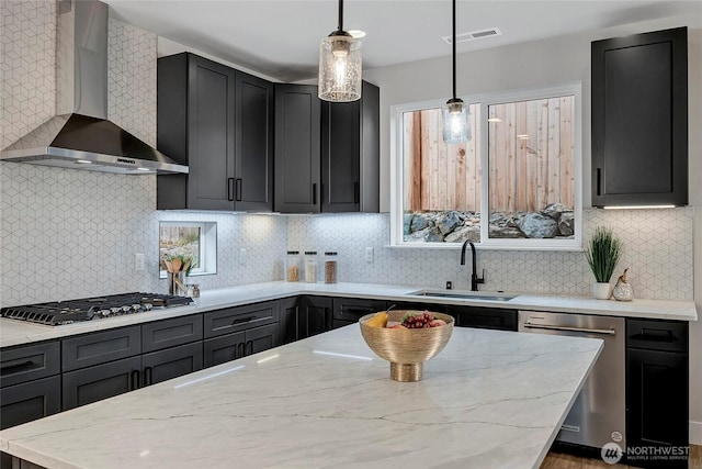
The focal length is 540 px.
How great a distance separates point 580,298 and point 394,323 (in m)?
2.41

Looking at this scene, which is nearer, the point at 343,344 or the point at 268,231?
the point at 343,344

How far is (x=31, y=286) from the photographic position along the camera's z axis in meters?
3.05

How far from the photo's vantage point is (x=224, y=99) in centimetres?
390

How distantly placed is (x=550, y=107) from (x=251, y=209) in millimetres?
2368

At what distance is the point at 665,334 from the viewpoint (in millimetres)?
3029

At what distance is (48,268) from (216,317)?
1.01 m

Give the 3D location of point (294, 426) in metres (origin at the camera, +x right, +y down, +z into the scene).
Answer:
(-0.14, 0.46, 1.30)

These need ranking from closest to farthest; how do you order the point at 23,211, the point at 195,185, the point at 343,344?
the point at 343,344 → the point at 23,211 → the point at 195,185

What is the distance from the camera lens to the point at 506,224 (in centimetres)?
416

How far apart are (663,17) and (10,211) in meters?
4.15

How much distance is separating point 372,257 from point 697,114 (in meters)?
2.56

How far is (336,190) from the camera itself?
175 inches

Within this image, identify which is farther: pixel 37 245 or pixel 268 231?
pixel 268 231

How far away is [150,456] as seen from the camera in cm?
112

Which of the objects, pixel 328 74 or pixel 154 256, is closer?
pixel 328 74

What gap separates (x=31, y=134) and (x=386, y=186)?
8.59ft

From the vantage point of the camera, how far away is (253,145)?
419 cm

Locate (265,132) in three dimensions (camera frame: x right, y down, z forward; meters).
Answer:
(-0.68, -0.81, 4.30)

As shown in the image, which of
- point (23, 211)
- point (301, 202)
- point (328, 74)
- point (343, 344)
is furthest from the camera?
point (301, 202)

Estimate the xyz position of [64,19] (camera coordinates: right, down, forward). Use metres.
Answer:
(-1.65, -1.24, 3.11)

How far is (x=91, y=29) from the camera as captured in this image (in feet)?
10.3

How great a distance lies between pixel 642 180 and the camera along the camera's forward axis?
331 cm
